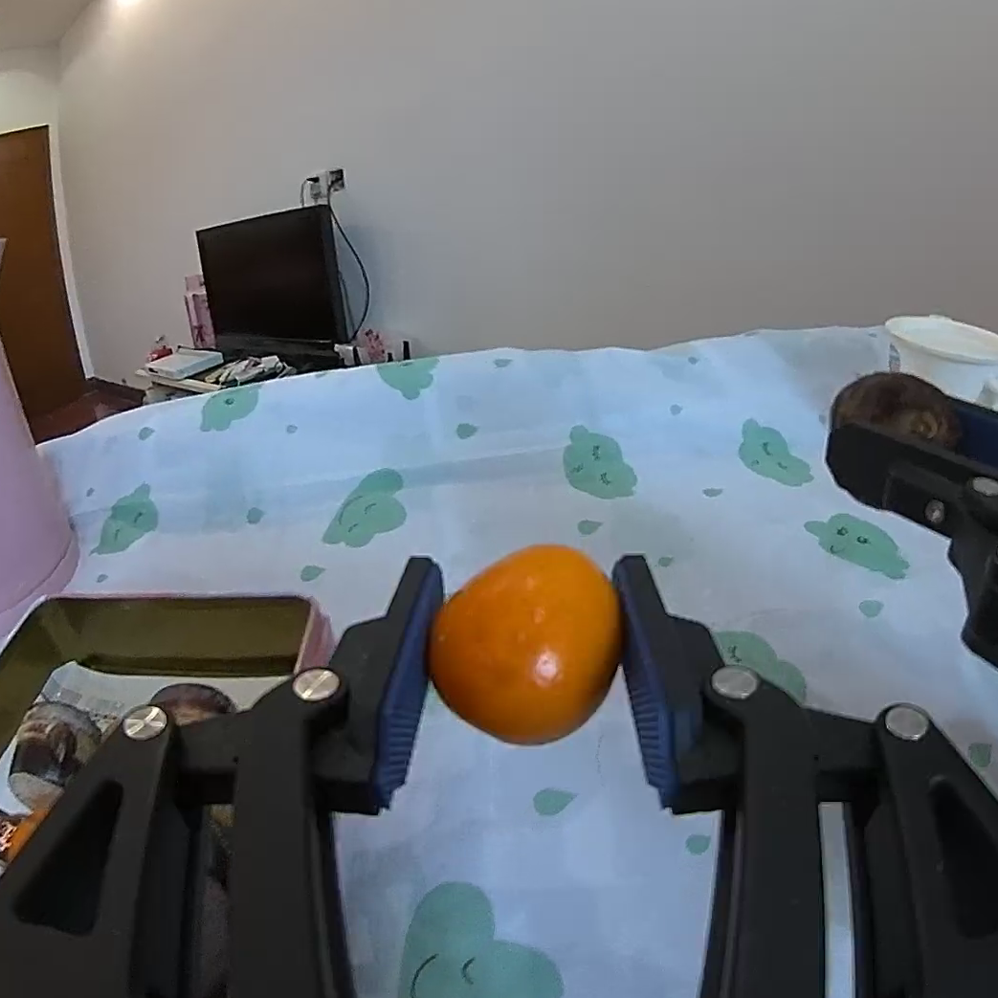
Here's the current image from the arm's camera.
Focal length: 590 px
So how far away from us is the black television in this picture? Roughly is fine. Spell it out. one hundred seventy-nine centimetres
